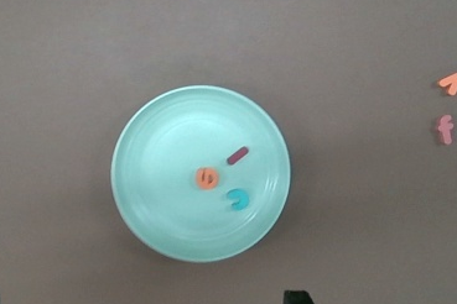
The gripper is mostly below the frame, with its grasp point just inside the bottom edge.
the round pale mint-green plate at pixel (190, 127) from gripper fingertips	388 millimetres
